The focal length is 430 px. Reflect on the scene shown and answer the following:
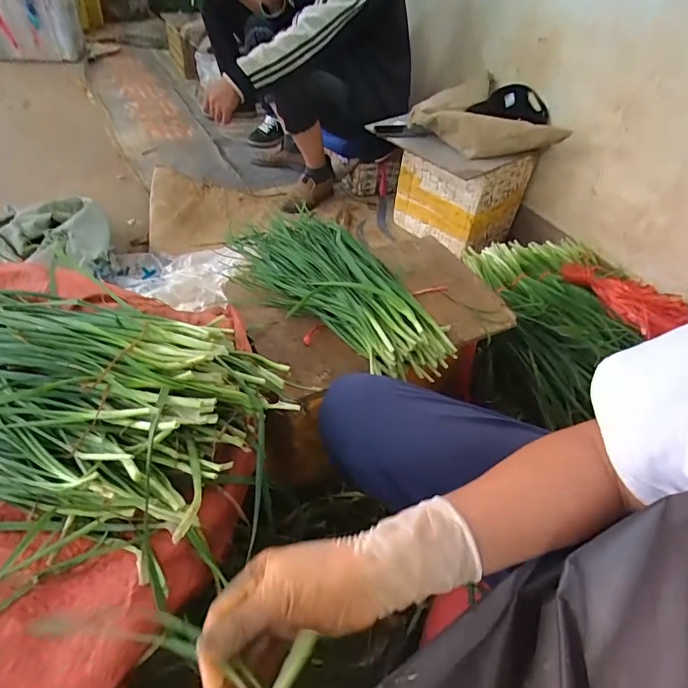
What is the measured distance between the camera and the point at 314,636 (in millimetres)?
291

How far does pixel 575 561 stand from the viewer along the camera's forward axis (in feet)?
0.98

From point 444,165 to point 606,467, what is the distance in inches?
46.04

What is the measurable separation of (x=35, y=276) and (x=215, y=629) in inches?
24.08

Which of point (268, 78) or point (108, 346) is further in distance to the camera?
point (268, 78)

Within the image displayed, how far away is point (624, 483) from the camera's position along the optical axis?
0.34 metres

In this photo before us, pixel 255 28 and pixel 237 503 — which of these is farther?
pixel 255 28

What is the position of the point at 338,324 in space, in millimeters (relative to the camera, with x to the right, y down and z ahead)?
(-8, -31, 705)

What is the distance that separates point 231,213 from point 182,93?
42.40 inches

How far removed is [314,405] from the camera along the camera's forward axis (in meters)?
0.65

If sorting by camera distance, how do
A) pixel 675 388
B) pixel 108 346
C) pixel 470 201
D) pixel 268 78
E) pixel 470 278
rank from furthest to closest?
pixel 470 201, pixel 268 78, pixel 470 278, pixel 108 346, pixel 675 388

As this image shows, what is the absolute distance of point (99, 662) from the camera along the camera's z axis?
35.9 cm

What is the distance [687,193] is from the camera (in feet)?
3.58

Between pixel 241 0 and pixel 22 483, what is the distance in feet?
5.37

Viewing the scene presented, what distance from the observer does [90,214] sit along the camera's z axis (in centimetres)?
116.4

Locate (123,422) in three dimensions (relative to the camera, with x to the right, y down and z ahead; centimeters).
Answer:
(-21.8, 7.8, 43.0)

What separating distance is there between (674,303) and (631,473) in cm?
93.4

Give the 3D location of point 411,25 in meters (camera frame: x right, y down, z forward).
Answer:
(0.187, -0.886, 1.207)

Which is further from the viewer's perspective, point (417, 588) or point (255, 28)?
point (255, 28)

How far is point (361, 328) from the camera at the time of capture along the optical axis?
26.31 inches

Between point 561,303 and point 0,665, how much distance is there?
1.08 m

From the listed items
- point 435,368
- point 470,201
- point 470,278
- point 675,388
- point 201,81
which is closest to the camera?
point 675,388

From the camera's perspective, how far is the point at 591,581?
276 millimetres
